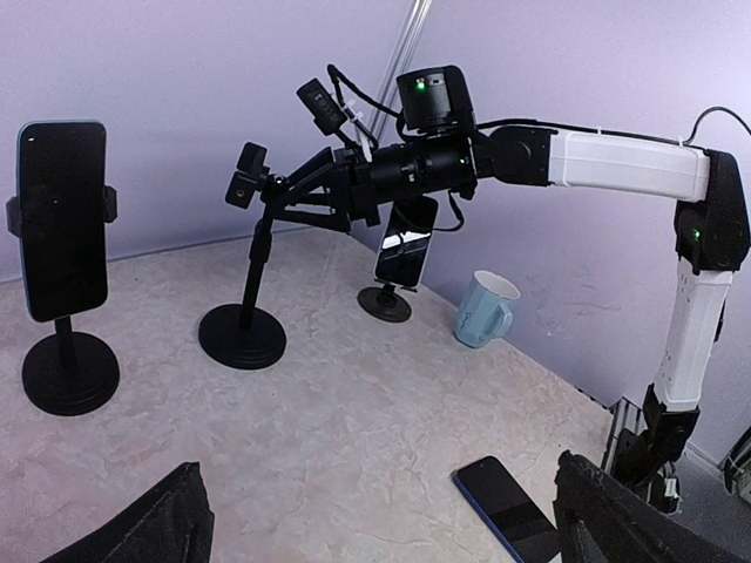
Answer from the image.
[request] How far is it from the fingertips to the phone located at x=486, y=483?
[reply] 0.384 m
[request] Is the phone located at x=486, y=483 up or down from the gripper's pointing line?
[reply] down
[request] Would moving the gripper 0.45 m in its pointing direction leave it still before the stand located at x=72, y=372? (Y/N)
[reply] N
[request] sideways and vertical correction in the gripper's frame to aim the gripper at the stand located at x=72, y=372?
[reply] 0.309 m to the left, then 0.142 m down
